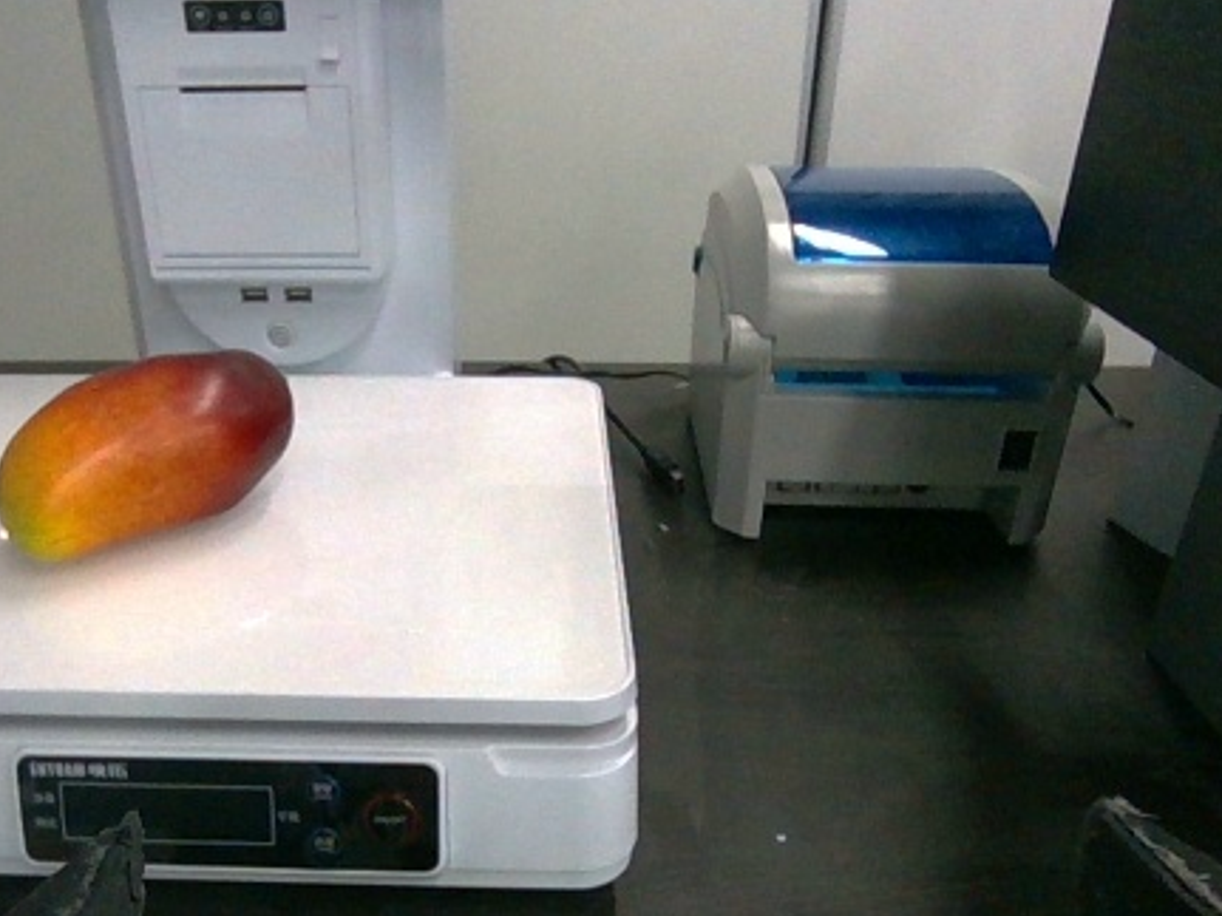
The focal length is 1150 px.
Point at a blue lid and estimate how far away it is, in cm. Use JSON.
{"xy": [888, 228], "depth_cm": 55.9}
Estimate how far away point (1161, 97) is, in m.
0.405
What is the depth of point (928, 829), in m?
0.419
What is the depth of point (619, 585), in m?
0.400
